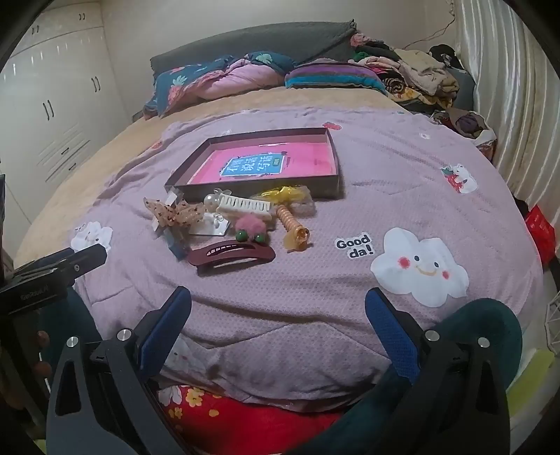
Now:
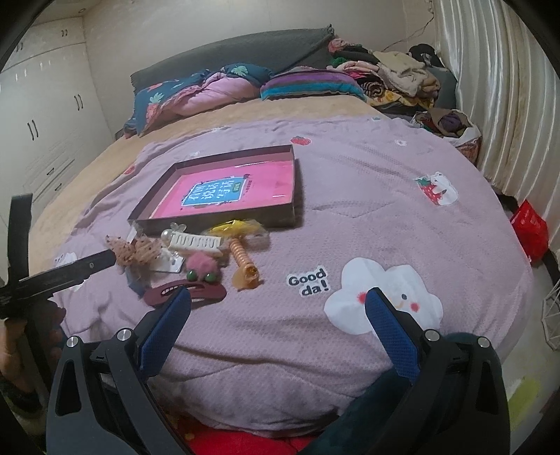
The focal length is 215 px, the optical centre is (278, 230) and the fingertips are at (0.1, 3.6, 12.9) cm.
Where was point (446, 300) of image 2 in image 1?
[471, 272]
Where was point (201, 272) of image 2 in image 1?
[252, 233]
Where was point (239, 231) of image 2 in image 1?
[288, 197]
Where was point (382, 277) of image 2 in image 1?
[418, 247]
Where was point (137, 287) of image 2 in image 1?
[177, 250]
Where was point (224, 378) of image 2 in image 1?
[272, 340]
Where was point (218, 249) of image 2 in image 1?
[268, 212]
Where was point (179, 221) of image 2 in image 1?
[223, 187]
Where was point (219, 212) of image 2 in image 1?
[266, 180]
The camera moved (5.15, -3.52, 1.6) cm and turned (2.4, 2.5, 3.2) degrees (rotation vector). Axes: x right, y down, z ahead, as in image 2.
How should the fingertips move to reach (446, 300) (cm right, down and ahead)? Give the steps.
Match in image 1: (471, 272)
Lens distortion: too large to triangulate
Depth by eye: about 19.4 cm
Right of the camera: about 20.6 cm
Down from the camera: about 8.7 cm
From the fingertips = (right, down, depth) - fingertips = (20.6, 8.7, 19.4) - (0.1, 3.6, 12.9) = (20.5, 5.1, 6.5) cm
Between the fingers? no
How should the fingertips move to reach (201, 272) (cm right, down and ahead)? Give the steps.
Match in image 1: (252, 233)
Lens distortion: too large to triangulate
Depth by eye: about 25.1 cm
Right of the camera: about -9.5 cm
Down from the camera: about 5.3 cm
From the fingertips = (right, down, depth) - fingertips = (-9.5, 5.3, 25.1) - (0.1, 3.6, 12.9) = (-9.6, 1.7, 12.2) cm
Between the fingers? no
